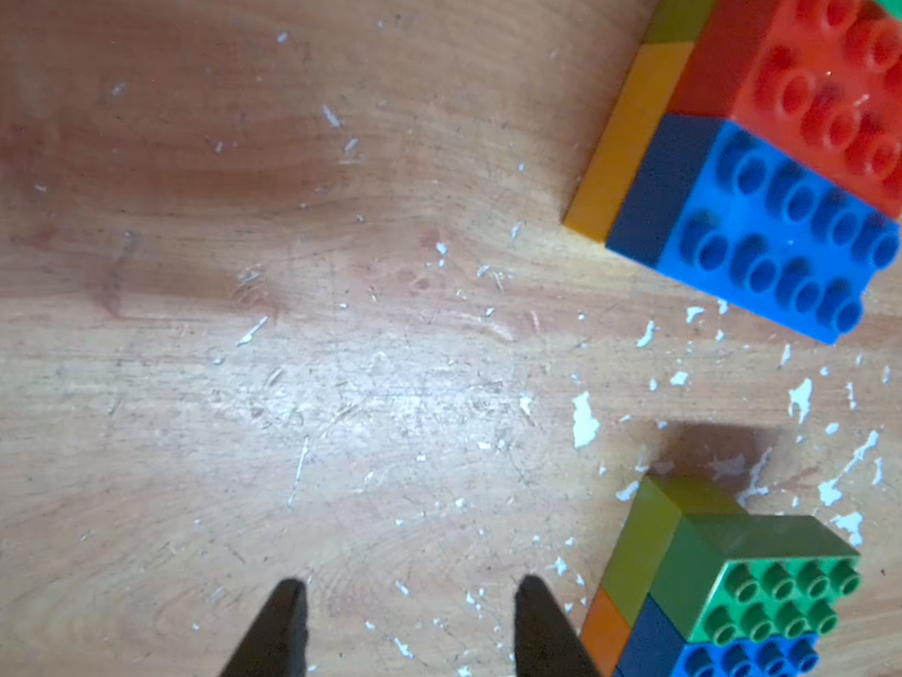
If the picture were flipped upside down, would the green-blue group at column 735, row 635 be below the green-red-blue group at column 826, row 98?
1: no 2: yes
1
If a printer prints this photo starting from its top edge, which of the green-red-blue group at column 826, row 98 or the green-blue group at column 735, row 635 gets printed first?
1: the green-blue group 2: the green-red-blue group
2
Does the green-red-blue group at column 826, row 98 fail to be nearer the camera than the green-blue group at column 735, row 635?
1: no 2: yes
1
